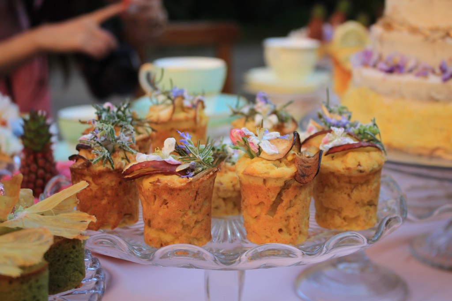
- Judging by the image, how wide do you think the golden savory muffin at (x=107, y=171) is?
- roughly 2.2 in
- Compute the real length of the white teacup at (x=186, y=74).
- roughly 4.6 in
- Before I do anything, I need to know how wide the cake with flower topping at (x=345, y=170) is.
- roughly 2.3 in
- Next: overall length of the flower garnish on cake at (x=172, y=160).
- roughly 2.9 in
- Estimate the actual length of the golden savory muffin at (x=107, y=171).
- roughly 4.2 in
